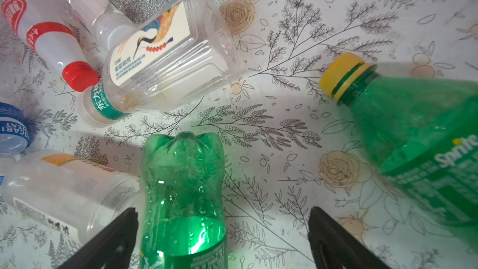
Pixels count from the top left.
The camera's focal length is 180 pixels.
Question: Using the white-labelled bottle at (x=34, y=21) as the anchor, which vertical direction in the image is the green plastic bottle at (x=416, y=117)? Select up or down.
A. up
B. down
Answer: B

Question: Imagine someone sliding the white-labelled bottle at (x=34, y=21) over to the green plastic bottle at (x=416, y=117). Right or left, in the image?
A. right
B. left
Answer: A

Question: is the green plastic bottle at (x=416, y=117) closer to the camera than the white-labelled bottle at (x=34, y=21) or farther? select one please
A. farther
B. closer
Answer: B

